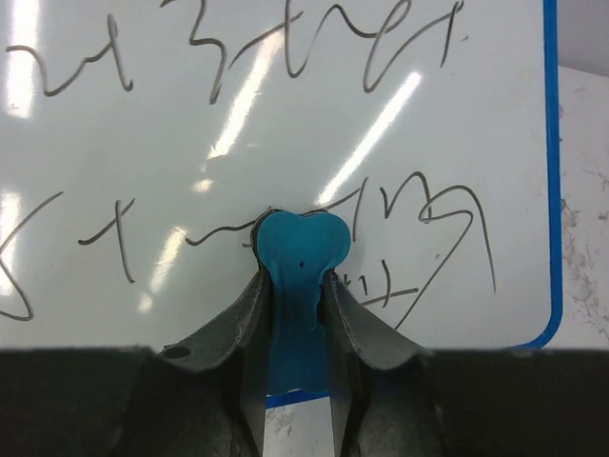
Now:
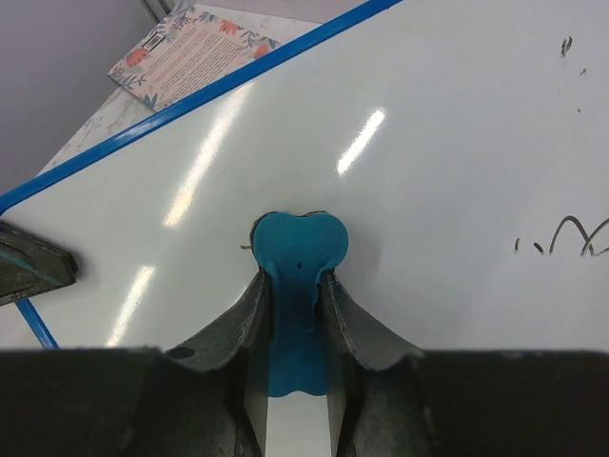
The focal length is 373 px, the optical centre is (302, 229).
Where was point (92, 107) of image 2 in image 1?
out of view
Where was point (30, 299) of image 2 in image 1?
moved
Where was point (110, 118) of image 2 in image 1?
out of view
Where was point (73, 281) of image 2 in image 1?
moved
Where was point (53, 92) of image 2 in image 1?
out of view
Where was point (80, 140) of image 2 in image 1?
out of view
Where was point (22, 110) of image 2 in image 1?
out of view
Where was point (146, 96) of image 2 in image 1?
out of view
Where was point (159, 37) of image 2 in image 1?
out of view
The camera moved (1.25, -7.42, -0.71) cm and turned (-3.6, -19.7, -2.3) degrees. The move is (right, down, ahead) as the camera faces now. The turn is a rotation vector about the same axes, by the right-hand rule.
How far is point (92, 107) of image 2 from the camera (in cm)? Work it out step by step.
Match in image 1: out of view, so can't triangulate
Depth ≈ 50.4 cm
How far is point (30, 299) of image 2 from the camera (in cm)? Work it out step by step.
Match in image 1: it moved, so can't triangulate
Depth ≈ 16.0 cm
